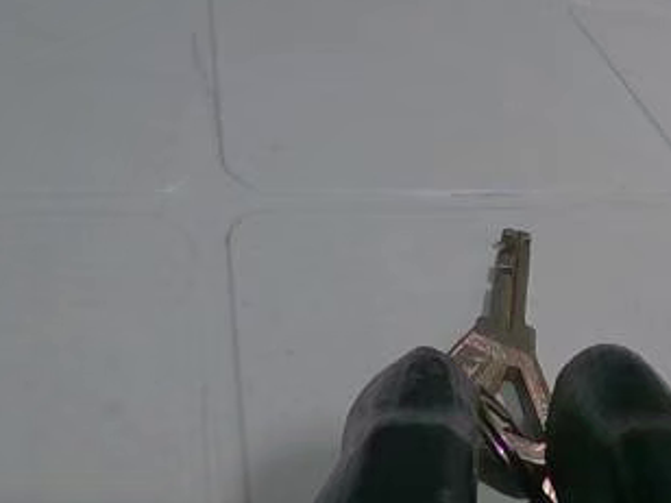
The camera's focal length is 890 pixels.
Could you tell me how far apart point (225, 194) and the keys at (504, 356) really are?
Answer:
~56 millimetres.
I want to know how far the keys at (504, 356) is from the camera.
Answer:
~135 millimetres.
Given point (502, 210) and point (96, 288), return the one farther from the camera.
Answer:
Point (502, 210).
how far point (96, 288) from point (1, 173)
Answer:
~32 millimetres.
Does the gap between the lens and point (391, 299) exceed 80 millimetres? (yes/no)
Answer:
Yes.
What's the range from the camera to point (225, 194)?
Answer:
~157 millimetres.
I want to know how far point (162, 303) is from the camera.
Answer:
~131 millimetres.
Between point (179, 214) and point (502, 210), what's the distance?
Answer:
~61 millimetres.
